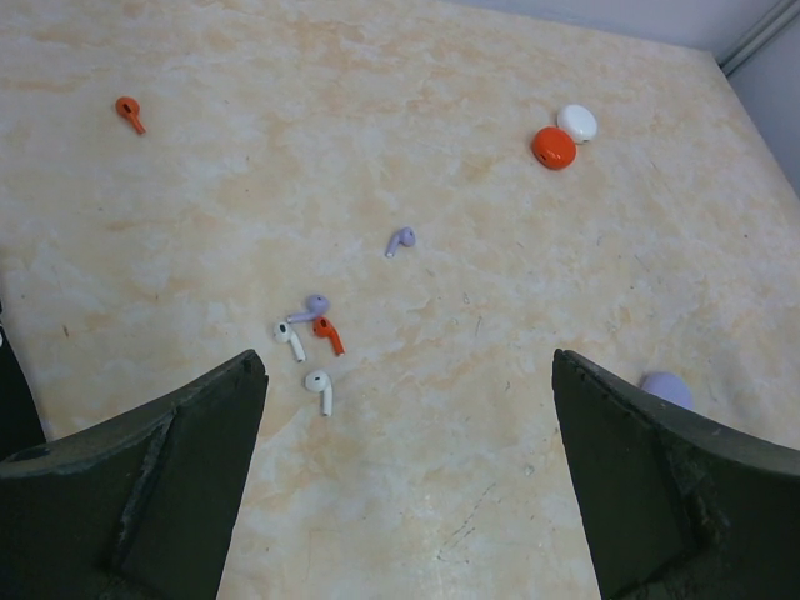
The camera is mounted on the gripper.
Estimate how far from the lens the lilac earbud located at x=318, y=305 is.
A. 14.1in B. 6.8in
A
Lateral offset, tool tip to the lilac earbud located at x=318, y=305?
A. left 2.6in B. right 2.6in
A
